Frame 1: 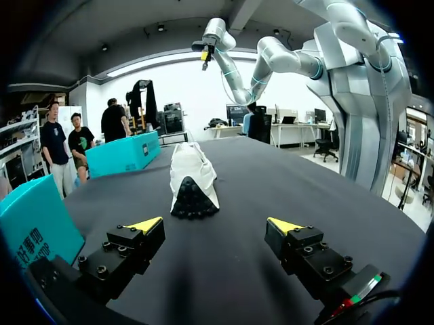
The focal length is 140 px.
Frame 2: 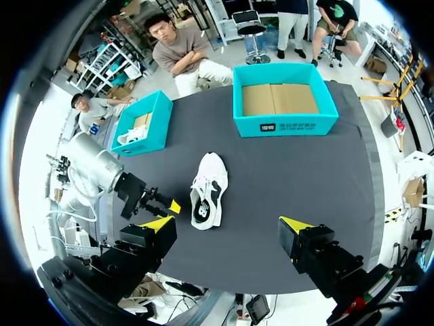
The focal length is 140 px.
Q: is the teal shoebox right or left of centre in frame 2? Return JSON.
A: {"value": "right"}
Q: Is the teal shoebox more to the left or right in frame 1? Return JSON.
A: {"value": "left"}
